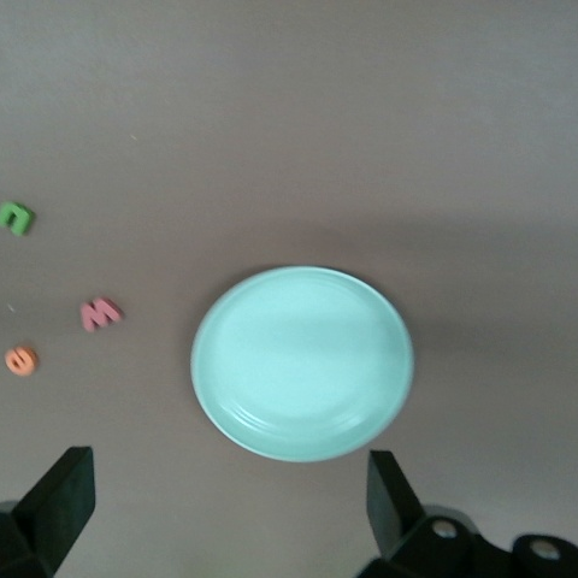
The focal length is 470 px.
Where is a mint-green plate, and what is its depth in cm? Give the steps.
Position in the image: (301, 364)
Edges: (192, 363), (412, 363)
Size in pixels = 412 - 192 = 220 px
Physical size ≈ 19.9 cm
Depth = focal length × physical size / size in pixels = 470 × 19.9 / 220 = 42.5 cm
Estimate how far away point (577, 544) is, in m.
0.514
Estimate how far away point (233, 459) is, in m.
0.483
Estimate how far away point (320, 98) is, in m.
0.370
